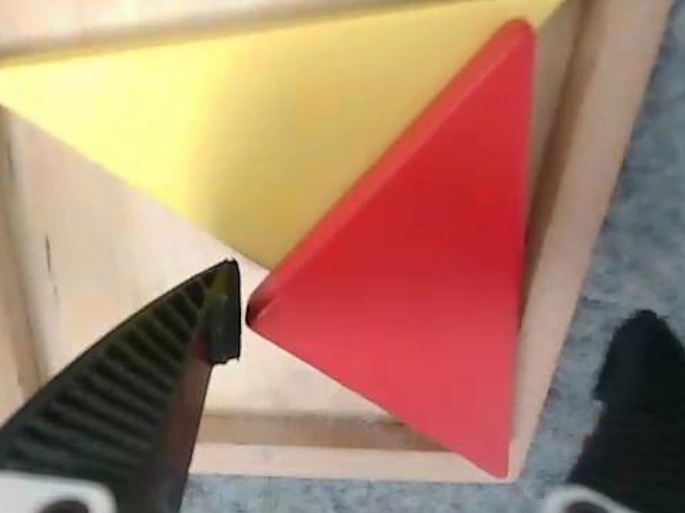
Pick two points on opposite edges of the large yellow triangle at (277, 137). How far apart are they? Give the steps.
Real span ~ 4.1 cm
Edges: (262, 23), (293, 245)
Span in the image = sqrt((293 - 262)**2 + (245 - 23)**2) = 224 px
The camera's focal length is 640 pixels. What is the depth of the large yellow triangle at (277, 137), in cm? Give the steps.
Distance from the camera = focal length * real span / span in the image = 640 * 4.1 / 224 = 11.7 cm
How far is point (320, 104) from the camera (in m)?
0.11
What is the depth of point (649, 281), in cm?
13.1
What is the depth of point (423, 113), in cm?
10.7
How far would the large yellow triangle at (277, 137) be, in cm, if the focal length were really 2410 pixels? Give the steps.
Distance from the camera = focal length * real span / span in the image = 2410 * 4.1 / 224 = 44.1 cm
